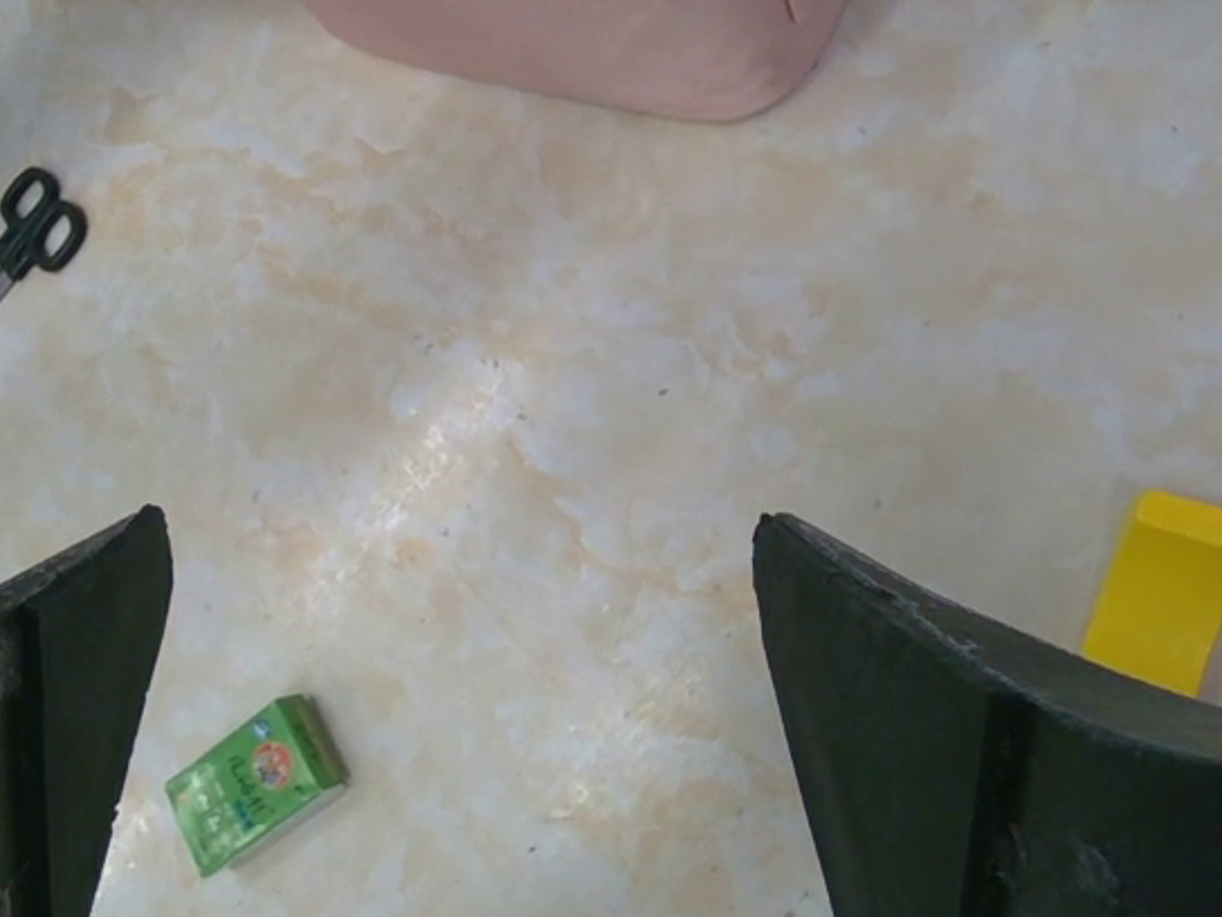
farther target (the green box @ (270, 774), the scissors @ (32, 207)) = The scissors.
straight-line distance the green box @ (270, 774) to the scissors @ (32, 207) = 11.9 in.
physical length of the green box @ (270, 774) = 2.4 in.
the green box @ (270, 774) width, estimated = 1.4 in.
